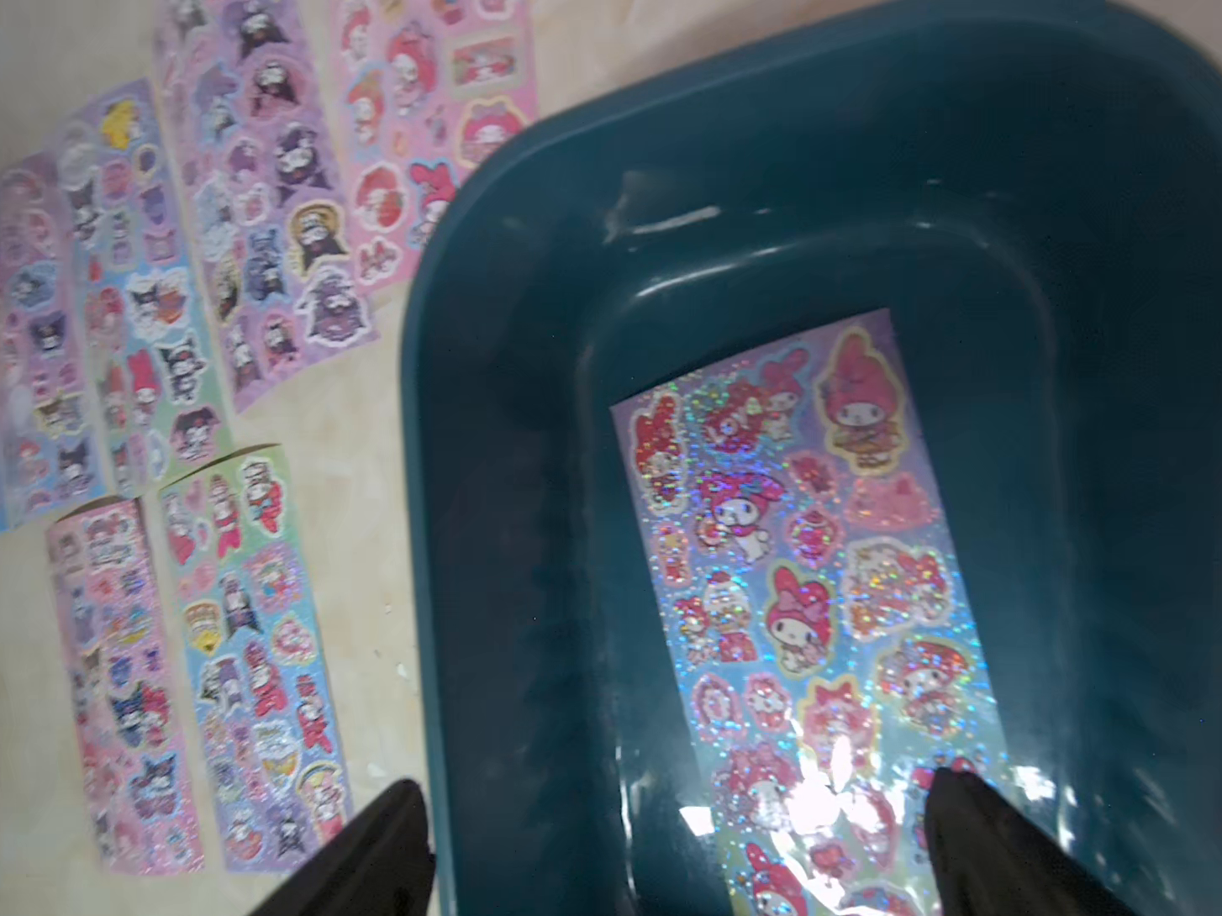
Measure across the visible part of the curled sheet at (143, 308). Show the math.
Physical span ≈ 17.6 cm
Opposite edges: (98, 98), (179, 476)
Span in the image = √((179 - 98)² + (476 - 98)²) = 387 px
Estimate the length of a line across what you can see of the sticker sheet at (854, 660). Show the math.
Physical span ≈ 8.5 cm
Opposite edges: (683, 700), (976, 632)
Span in the image = √((976 - 683)² + (700 - 632)²) = 301 px
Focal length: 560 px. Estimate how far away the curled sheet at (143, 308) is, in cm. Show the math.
Distance from the camera = focal length × physical span / span in the image = 560 × 17.6 / 387 = 25.5 cm
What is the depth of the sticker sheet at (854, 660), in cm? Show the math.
Distance from the camera = focal length × physical span / span in the image = 560 × 8.5 / 301 = 15.8 cm
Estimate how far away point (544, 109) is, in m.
0.191
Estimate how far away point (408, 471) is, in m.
0.136
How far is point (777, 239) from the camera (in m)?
0.155
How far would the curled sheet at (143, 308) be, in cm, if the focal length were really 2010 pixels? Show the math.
Distance from the camera = focal length × physical span / span in the image = 2010 × 17.6 / 387 = 91.4 cm
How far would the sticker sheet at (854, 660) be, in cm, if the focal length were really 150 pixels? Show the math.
Distance from the camera = focal length × physical span / span in the image = 150 × 8.5 / 301 = 4.2 cm
